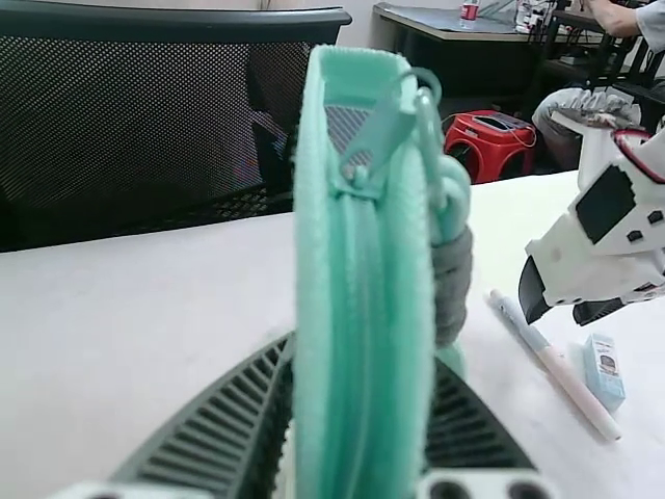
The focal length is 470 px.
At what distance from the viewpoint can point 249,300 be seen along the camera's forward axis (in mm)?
346

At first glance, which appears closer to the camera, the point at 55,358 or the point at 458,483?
the point at 458,483

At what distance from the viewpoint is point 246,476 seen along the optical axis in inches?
3.53

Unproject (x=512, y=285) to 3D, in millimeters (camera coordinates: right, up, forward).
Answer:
(139, -26, 365)

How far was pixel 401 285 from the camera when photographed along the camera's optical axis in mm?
92

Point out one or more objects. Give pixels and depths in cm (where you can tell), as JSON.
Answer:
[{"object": "pouch", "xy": [357, 261], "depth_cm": 9.6}, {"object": "grey tag", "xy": [452, 276]}]

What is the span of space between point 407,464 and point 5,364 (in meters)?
0.31

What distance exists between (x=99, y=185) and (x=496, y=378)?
488 mm

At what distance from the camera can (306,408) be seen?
89mm

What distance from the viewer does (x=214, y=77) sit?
52.6cm

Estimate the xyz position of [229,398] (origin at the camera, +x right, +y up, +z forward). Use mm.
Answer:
(-24, -34, 108)

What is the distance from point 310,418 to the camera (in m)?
0.09

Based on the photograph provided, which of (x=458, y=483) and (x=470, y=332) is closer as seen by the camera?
(x=458, y=483)

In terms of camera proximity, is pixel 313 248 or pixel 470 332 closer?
pixel 313 248

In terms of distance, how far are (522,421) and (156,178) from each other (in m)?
0.48

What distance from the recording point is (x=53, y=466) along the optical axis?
0.24 meters

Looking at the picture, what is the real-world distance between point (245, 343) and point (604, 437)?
219 millimetres

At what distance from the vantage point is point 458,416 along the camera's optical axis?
0.10 metres
